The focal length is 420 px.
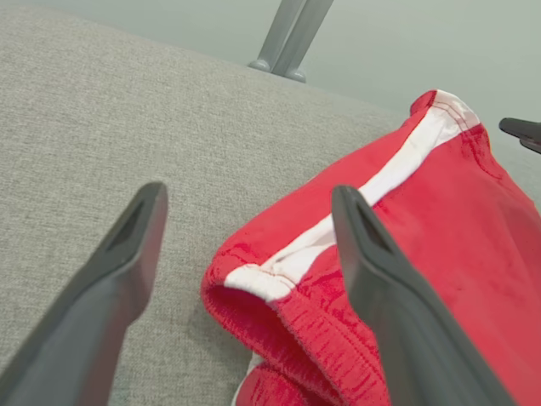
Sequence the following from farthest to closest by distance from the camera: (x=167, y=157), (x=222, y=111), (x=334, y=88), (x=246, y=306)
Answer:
(x=334, y=88), (x=222, y=111), (x=167, y=157), (x=246, y=306)

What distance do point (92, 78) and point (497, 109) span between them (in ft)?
2.66

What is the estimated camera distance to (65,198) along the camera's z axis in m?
0.20

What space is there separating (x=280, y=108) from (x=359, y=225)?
0.26 meters

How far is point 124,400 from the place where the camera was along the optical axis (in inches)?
6.07

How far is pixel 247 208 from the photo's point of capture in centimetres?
24.2

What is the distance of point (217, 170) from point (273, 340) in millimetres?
122

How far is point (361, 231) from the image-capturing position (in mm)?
92

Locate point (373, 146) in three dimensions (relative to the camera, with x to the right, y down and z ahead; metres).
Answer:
(0.073, -0.041, 0.301)

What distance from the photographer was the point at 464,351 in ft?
0.22

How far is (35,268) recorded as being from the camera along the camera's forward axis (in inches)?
6.66

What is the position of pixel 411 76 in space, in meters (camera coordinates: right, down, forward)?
(0.254, -0.230, 0.756)

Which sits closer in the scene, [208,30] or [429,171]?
[429,171]

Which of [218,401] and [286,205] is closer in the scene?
[218,401]

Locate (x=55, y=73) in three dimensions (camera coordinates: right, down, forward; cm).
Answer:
(-14.2, -8.5, 25.7)

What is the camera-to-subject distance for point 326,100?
39.3 cm

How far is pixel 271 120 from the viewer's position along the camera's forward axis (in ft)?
1.05

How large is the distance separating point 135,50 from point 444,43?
1.922ft

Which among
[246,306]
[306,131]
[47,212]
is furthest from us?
[306,131]

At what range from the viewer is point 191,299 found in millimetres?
190

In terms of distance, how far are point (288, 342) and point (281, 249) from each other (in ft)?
0.13

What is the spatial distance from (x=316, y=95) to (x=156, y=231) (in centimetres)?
32.9

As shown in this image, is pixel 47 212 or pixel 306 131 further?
pixel 306 131
